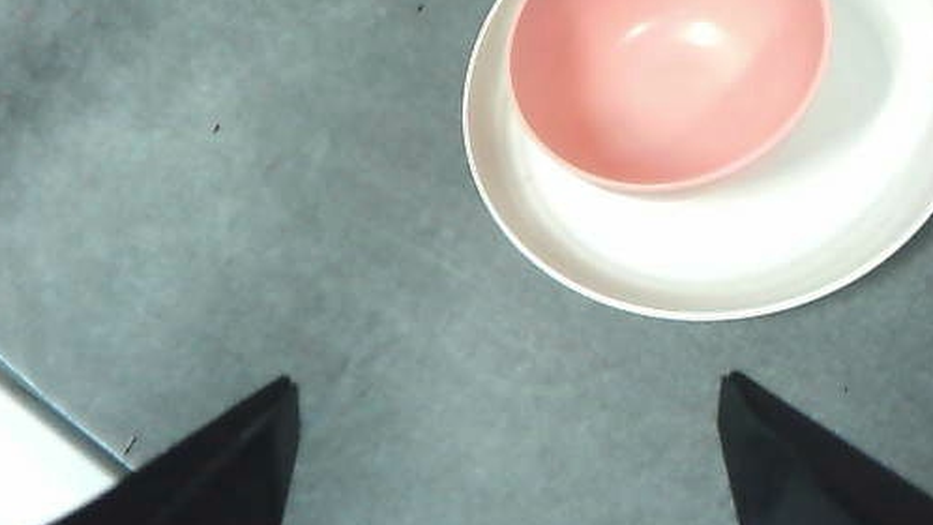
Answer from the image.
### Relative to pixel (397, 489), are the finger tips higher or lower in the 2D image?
higher

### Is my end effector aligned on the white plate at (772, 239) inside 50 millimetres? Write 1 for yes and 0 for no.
0

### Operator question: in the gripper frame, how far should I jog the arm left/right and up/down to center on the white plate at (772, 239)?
right 104 millimetres; down 62 millimetres

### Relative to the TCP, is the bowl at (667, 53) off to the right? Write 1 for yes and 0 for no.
1

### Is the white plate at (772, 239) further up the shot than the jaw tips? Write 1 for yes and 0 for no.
1

